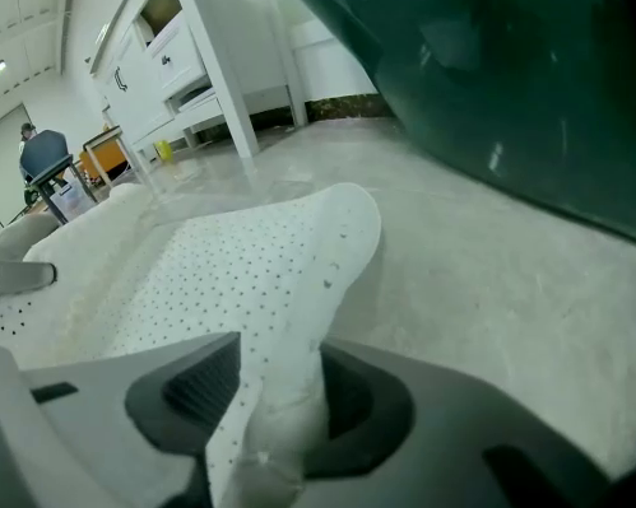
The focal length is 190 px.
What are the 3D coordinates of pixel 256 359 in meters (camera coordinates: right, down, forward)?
(-0.044, 0.082, 0.132)

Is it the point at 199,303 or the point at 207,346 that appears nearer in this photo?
the point at 207,346

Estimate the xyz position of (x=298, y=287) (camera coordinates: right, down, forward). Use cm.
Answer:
(-1.7, 3.1, 17.7)

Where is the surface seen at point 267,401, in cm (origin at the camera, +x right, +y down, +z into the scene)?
(-3.0, 10.2, 11.1)

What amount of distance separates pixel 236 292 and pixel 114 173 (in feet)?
10.084

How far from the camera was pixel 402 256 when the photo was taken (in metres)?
0.192

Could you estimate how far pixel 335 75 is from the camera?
61.3 cm

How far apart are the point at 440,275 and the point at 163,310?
11.16 inches

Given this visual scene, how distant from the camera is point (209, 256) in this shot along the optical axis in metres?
0.219

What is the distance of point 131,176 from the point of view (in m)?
0.991

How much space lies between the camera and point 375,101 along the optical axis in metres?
0.644

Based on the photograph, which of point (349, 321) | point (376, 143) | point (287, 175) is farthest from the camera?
point (376, 143)

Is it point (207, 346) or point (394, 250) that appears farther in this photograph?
point (394, 250)

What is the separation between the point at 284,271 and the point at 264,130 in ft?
3.185

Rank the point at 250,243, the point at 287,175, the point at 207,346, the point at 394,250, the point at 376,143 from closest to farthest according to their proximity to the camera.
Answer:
the point at 207,346 < the point at 394,250 < the point at 250,243 < the point at 287,175 < the point at 376,143

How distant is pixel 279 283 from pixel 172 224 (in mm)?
278

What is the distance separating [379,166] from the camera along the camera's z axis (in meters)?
0.346

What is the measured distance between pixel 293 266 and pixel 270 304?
0.047m

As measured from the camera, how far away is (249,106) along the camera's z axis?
81.9 cm

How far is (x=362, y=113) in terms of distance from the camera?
698mm

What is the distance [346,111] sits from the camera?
0.713 m

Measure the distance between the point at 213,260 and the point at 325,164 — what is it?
0.968 feet

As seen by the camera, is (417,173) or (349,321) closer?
(349,321)
